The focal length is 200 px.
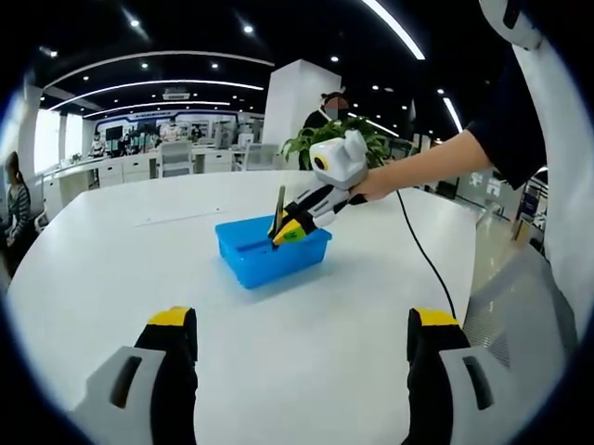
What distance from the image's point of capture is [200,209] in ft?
1.608

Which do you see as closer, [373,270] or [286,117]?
[373,270]

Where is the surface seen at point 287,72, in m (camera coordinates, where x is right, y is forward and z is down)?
(-0.252, 2.828, -2.769)

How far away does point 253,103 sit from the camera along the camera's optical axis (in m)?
5.066

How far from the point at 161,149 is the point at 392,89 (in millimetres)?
4407

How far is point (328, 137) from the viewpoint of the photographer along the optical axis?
0.668 m

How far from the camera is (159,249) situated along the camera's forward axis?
292 millimetres

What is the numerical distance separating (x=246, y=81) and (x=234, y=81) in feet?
1.010

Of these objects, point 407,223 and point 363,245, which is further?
point 407,223

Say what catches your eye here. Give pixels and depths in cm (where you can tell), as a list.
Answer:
- container [265,269]: 25.9 cm
- tweezers [279,207]
- leafy plant [316,138]

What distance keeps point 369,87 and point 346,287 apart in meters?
4.634

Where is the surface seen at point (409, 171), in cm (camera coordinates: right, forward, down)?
(16.9, 26.5, -8.1)

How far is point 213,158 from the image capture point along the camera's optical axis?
93.50 inches

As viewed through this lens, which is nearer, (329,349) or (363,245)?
(329,349)

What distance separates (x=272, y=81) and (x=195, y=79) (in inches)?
79.84

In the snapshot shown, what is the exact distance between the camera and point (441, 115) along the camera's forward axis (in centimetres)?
334.8

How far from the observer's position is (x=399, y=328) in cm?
20.7

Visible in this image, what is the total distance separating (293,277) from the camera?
293 mm
